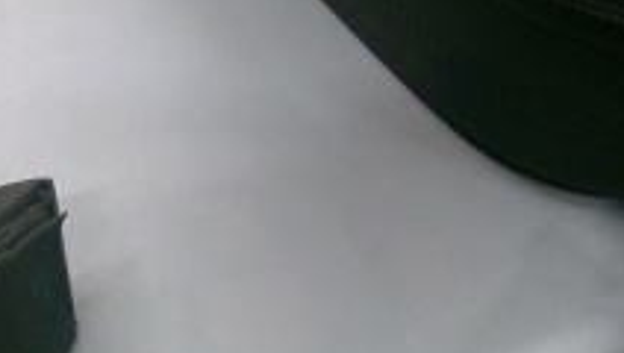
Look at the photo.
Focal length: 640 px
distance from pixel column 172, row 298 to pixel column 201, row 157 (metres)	0.03
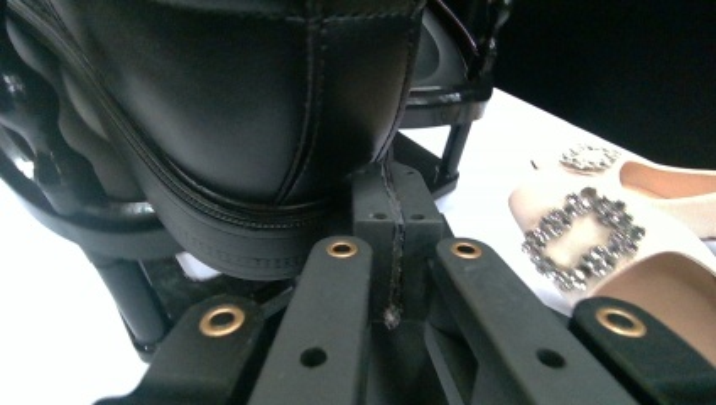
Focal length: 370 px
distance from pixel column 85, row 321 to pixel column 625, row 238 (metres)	0.30
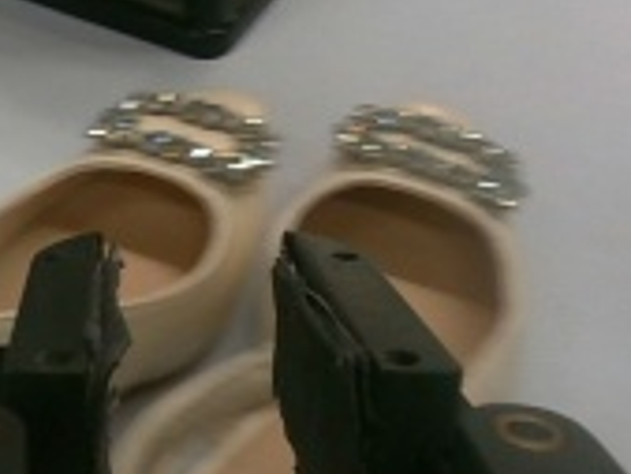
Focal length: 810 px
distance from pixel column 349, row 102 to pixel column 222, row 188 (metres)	0.11
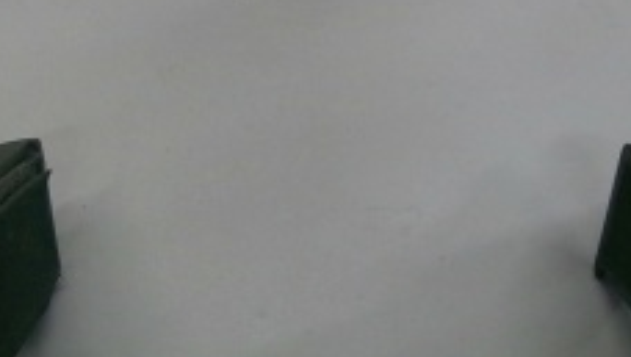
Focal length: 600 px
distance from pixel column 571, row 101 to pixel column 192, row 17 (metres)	0.07
